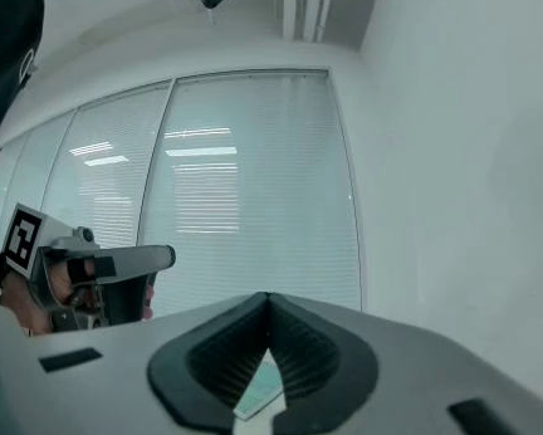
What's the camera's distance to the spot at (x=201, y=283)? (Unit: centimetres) Close to 83.2cm.
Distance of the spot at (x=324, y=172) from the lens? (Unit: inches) It's about 36.0in away.
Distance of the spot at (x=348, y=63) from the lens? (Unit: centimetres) The spot at (x=348, y=63) sits about 105.9cm away.
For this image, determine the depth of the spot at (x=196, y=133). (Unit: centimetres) About 100.5cm from the camera.
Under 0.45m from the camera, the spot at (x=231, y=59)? no
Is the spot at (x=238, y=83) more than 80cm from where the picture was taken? yes
